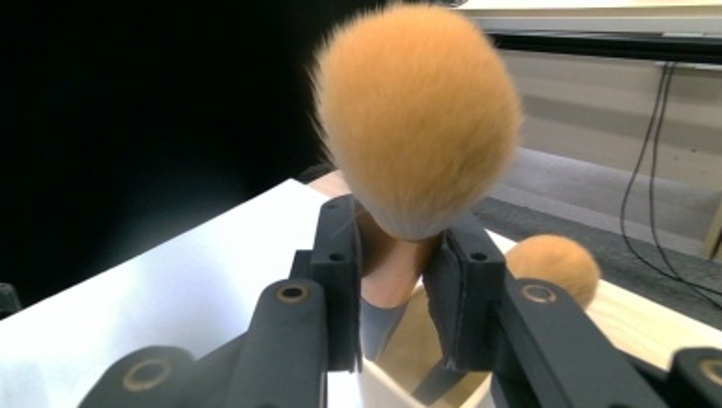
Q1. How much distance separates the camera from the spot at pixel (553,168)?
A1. about 148.1 cm

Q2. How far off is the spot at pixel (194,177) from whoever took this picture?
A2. about 100.7 cm

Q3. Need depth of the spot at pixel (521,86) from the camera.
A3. about 140.6 cm

